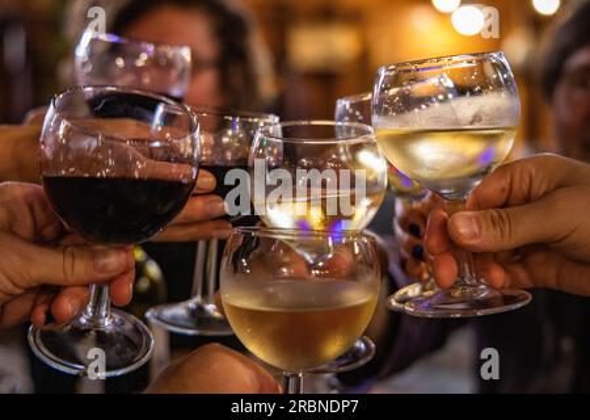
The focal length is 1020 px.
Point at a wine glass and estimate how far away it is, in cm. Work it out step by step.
Position in the image: (113, 205)
Endpoints: (87, 373), (129, 89)
Size in the image = √((129 − 87)² + (373 − 89)²) = 287 px
Actual size ≈ 14.2 cm
Distance = focal length × actual size / size in the image = 1020 × 14.2 / 287 = 50.5 cm
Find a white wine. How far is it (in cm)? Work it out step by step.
Position in the image: (299, 318)
Endpoints: (228, 319), (371, 315)
Size in the image = √((371 − 228)² + (319 − 315)²) = 143 px
Actual size ≈ 6.6 cm
Distance = focal length × actual size / size in the image = 1020 × 6.6 / 143 = 47.1 cm
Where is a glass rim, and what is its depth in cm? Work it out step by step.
Position in the image: (122, 91)
Endpoints: (50, 103), (197, 118)
Size in the image = √((197 − 50)² + (118 − 103)²) = 148 px
Actual size ≈ 7.5 cm
Distance = focal length × actual size / size in the image = 1020 × 7.5 / 148 = 51.7 cm
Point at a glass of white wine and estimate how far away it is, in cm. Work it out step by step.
Position in the image: (451, 150)
Endpoints: (441, 58), (470, 315)
Size in the image = √((470 − 441)² + (315 − 58)²) = 259 px
Actual size ≈ 13.6 cm
Distance = focal length × actual size / size in the image = 1020 × 13.6 / 259 = 53.6 cm
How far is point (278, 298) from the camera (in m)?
0.466
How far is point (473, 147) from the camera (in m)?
0.528
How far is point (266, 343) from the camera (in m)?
0.469
